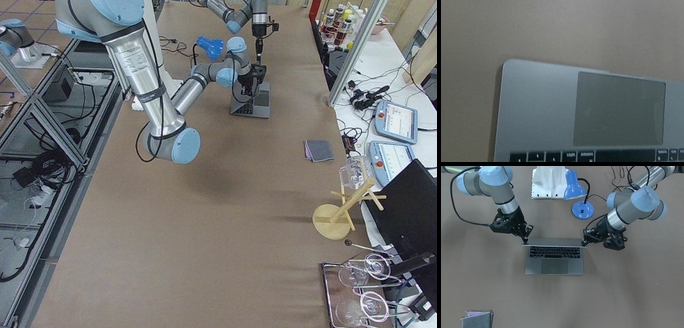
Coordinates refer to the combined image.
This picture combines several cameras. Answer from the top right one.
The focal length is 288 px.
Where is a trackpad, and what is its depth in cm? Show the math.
Pixel: (618, 114)
Edges: (617, 145), (622, 76)
Apparent size = √((622 − 617)² + (145 − 76)²) = 69 px
Actual size ≈ 8.6 cm
Distance from the camera = focal length × actual size ÷ apparent size = 288 × 8.6 ÷ 69 = 35.9 cm
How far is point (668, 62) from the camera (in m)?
0.414
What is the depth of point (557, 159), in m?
0.314
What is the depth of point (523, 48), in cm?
30.7
